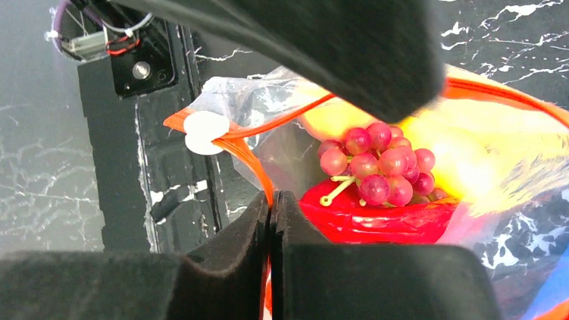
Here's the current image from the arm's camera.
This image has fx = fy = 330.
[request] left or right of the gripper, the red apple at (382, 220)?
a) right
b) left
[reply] a
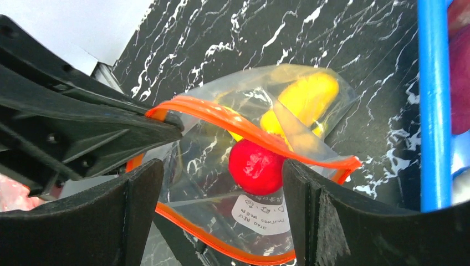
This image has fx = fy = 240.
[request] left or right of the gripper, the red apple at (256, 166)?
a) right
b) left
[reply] a
